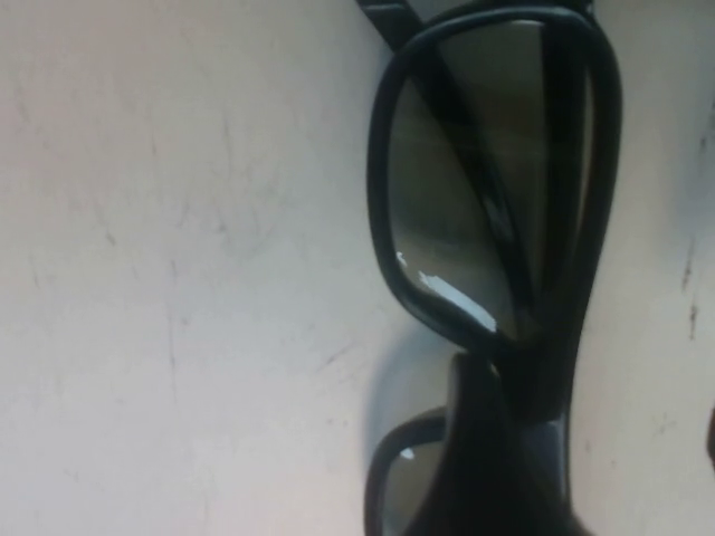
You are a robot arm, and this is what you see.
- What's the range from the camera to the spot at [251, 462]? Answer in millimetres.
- Around 164 millimetres.
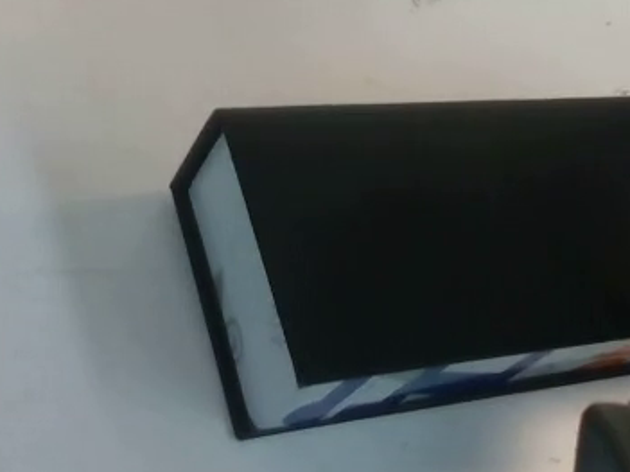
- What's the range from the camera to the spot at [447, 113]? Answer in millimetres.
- Around 272 millimetres.
